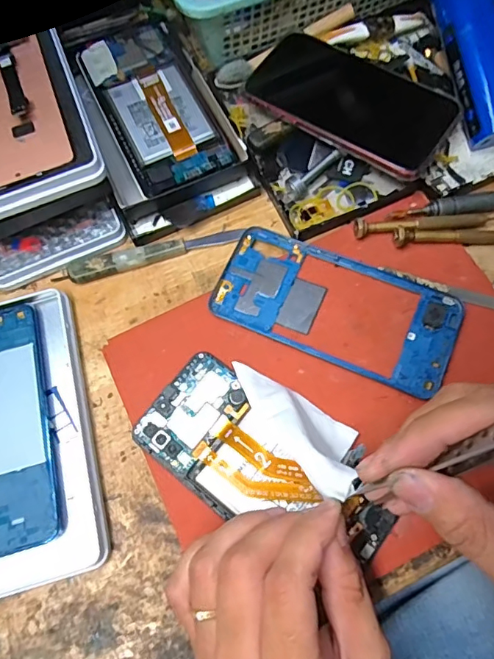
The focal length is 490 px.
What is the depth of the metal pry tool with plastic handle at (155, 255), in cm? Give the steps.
Edge pixels: (64, 276), (241, 228)
Actual span ≈ 13.2 cm
Apparent span = √((241 − 64)² + (276 − 228)²) = 183 px
Depth = focal length × actual span ÷ apparent span = 490 × 13.2 ÷ 183 = 35.3 cm
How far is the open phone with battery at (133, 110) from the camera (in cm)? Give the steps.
Edge pixels: (117, 33), (181, 186)
Actual span ≈ 12.8 cm
Apparent span = √((181 − 117)² + (186 − 33)²) = 166 px
Depth = focal length × actual span ÷ apparent span = 490 × 12.8 ÷ 166 = 37.8 cm
